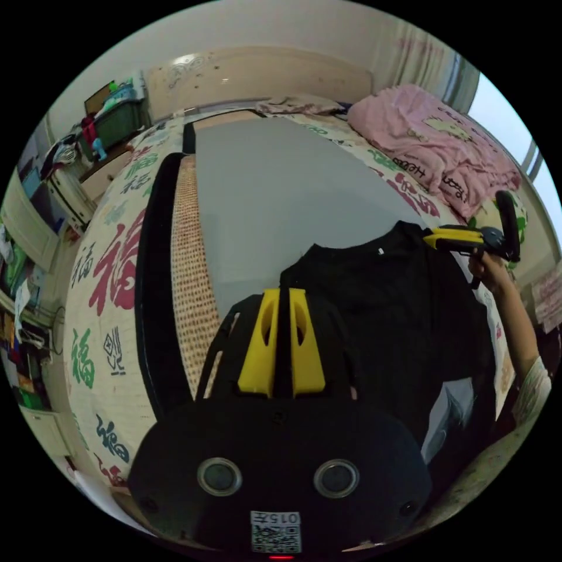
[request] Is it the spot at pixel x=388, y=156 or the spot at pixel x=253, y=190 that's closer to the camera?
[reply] The spot at pixel x=253, y=190.
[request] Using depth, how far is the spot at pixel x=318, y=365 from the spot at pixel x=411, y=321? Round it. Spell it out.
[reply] Twelve inches.
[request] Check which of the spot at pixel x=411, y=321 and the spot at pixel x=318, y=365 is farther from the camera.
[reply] The spot at pixel x=411, y=321.
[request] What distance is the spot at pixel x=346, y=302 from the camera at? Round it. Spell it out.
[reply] Ten inches.
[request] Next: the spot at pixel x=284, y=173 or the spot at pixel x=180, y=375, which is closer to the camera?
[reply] The spot at pixel x=180, y=375.
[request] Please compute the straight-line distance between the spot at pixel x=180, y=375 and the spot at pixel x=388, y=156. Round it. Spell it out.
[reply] Forty-nine inches.
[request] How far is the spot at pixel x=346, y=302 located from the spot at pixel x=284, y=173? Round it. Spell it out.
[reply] Sixteen inches.
